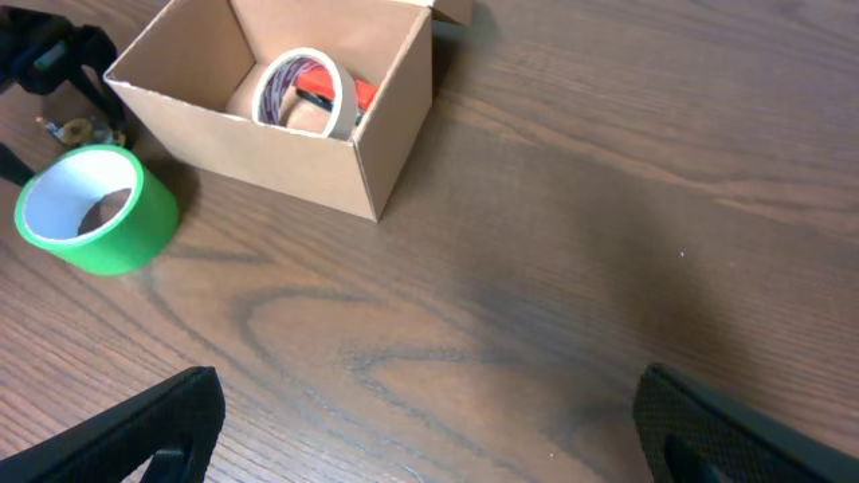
Scanning sideways across the image, starting from which edge, right or left, would the green tape roll turn up later?
A) right
B) left
Answer: A)
If a tag for the gripper must sit beside it facing the green tape roll, should it go on the gripper's left or right side?
A) left
B) right
Answer: A)
In photo terms, if a rope tied to the box at pixel (183, 75) is pulled rightwards, does the box at pixel (183, 75) move away from the centre or toward the centre?
A) toward the centre
B) away from the centre
Answer: A)
